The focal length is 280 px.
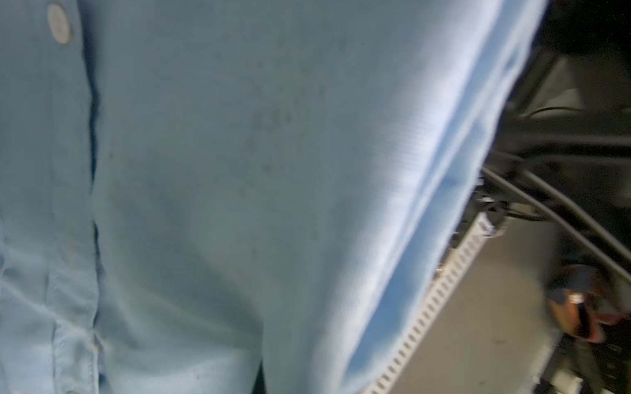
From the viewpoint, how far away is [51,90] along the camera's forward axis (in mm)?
97

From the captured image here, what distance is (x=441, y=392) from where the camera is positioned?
427 mm

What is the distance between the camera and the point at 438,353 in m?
0.407

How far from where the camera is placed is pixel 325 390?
68 mm

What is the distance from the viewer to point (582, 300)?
568mm

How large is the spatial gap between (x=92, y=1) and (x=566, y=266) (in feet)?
2.347

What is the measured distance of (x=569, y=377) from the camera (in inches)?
25.58

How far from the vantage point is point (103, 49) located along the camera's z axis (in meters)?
0.093

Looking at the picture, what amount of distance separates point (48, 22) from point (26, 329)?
14.1 centimetres

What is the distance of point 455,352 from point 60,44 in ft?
1.701

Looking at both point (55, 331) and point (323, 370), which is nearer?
point (323, 370)

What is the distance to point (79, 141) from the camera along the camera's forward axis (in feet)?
0.334

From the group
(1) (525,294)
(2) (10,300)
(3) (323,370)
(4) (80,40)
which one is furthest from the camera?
(1) (525,294)

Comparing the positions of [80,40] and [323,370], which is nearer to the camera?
[323,370]

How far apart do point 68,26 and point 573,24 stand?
210 millimetres

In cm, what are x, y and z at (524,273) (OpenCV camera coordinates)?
(33.7, 11.7, 49.7)

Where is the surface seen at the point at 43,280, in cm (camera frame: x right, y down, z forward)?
(-13.5, 3.9, 12.4)

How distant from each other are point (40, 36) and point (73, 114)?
27 mm

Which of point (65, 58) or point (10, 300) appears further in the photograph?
point (10, 300)

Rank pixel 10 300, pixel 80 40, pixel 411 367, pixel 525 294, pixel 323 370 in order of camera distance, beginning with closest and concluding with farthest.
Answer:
pixel 323 370, pixel 80 40, pixel 10 300, pixel 411 367, pixel 525 294

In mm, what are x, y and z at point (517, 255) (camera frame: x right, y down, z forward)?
(313, 85, 475)

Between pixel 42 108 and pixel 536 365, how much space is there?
2.551 ft

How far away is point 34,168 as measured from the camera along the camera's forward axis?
106 millimetres
